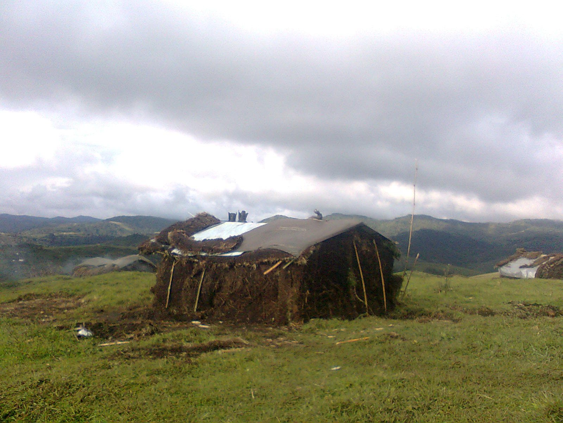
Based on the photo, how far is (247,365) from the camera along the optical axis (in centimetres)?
700

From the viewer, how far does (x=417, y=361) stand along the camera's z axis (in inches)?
268

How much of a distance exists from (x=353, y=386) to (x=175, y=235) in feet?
38.7

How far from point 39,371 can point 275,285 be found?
257 inches

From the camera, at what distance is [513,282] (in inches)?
855

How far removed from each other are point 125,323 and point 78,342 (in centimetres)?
239

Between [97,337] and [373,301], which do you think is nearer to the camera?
[97,337]

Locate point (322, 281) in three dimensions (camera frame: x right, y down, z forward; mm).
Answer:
(1336, 2285, 11602)

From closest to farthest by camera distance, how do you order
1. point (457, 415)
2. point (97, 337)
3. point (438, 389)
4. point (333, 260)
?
point (457, 415)
point (438, 389)
point (97, 337)
point (333, 260)

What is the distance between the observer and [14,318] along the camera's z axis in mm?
11930

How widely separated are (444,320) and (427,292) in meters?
7.85

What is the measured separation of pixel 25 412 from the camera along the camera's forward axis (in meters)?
4.88

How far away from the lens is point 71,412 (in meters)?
4.91

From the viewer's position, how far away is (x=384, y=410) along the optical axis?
4578 mm

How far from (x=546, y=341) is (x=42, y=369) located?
10.1 m

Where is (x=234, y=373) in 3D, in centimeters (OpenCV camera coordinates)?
(-88, 300, 655)

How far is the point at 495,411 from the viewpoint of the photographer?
428 centimetres

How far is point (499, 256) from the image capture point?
252 ft

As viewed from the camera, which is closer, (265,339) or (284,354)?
(284,354)

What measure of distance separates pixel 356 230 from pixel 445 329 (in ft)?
16.1

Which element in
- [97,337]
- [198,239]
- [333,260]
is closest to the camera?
[97,337]

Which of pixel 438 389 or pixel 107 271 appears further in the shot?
pixel 107 271

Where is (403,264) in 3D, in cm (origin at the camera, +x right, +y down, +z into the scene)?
(1759, 771, 5106)
